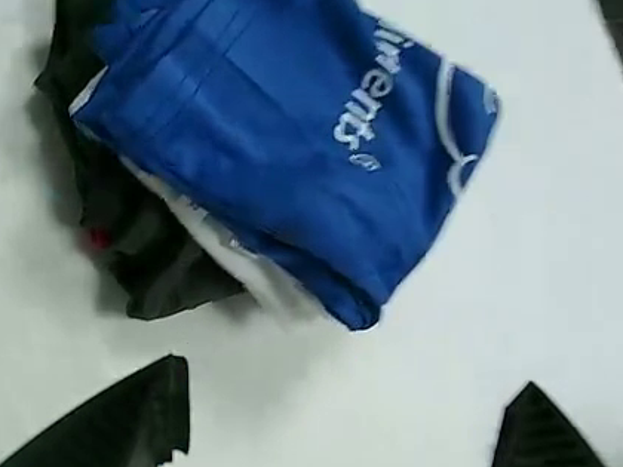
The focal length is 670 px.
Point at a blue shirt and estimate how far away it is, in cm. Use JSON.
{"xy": [294, 122], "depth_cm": 28.8}
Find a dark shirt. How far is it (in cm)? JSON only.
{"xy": [109, 212], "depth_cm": 30.1}
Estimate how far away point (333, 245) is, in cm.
26.7
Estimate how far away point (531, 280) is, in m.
0.39
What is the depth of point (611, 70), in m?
0.45
